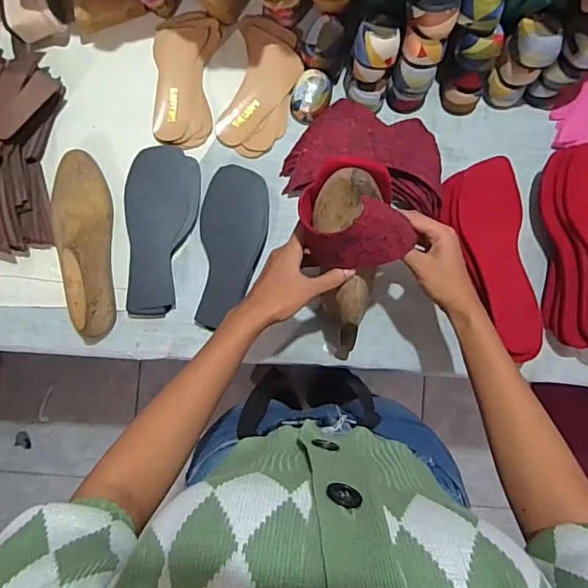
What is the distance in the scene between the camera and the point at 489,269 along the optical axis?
23.63 inches

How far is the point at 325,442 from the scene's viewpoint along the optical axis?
398 millimetres

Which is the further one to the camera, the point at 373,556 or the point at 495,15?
the point at 495,15

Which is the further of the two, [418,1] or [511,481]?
[418,1]

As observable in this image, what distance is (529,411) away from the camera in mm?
441

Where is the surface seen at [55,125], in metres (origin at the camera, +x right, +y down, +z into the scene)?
(-0.321, -0.227, 0.668)

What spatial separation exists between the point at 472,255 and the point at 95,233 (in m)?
0.471

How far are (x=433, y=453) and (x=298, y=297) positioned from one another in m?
0.234

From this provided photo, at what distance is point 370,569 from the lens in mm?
254

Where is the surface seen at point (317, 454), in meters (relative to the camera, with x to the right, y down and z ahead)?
(0.017, 0.116, 0.360)

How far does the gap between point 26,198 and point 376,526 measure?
0.586 metres

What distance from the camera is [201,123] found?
672 mm

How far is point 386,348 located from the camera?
65.7 cm

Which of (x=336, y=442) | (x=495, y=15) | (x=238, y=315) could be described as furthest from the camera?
(x=495, y=15)

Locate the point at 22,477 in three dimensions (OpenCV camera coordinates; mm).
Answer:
(-731, 494, 1337)

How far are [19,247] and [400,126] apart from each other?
20.15 inches

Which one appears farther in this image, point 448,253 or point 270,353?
point 270,353

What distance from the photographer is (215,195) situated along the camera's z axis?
65.1cm

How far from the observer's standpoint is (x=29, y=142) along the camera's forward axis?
25.27 inches

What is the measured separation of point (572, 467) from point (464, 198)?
335 mm

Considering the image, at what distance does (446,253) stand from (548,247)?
21.3 cm

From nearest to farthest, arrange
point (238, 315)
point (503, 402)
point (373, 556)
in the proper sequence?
point (373, 556) → point (503, 402) → point (238, 315)

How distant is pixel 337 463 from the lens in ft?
1.152
